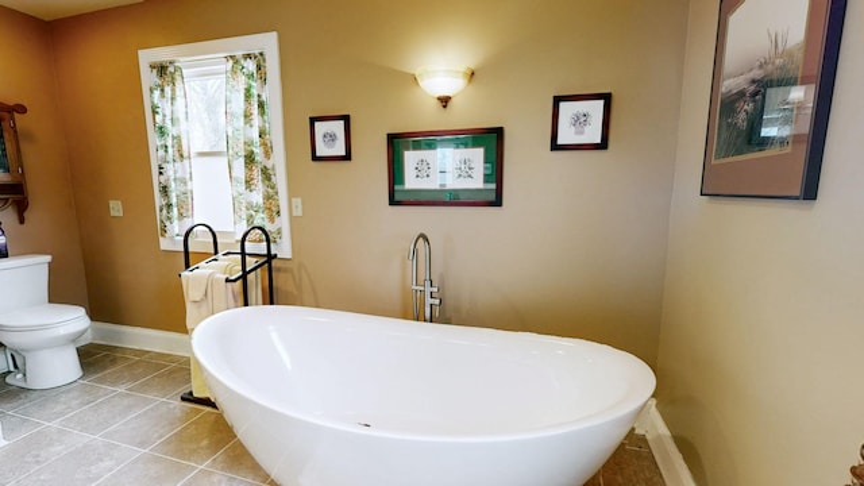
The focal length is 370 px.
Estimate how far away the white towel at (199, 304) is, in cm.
214.6
